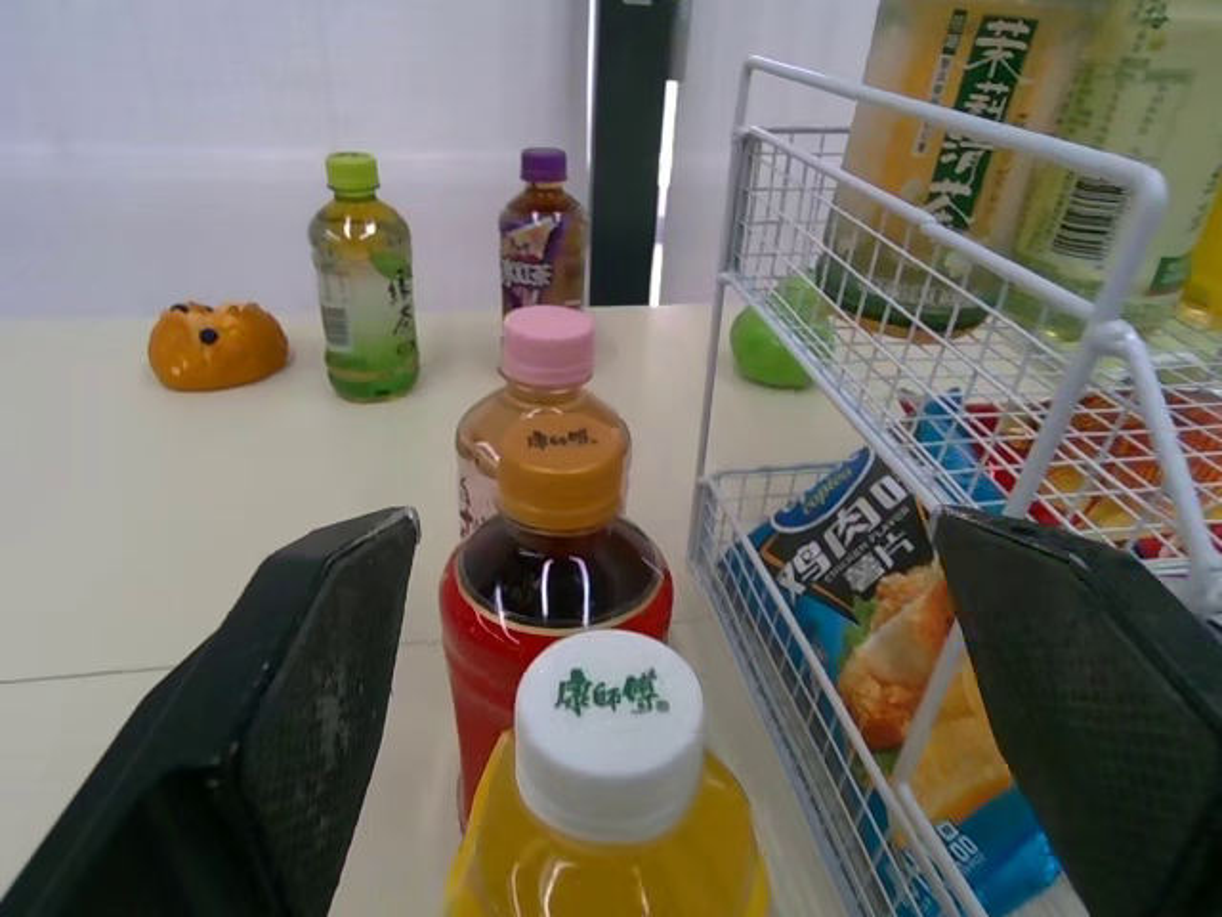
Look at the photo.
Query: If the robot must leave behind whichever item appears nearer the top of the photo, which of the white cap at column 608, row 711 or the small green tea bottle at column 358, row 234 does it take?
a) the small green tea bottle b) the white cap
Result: b)
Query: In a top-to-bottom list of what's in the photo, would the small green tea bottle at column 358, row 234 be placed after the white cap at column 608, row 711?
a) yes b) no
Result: b)
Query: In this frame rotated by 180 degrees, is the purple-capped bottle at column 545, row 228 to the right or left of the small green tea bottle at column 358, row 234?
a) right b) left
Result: b)
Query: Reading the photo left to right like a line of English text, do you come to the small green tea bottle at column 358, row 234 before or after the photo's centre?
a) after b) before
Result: b)
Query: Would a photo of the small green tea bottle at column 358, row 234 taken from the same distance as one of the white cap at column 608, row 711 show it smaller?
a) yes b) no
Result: b)
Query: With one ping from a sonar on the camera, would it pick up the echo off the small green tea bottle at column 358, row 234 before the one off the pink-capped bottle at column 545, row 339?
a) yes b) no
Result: b)
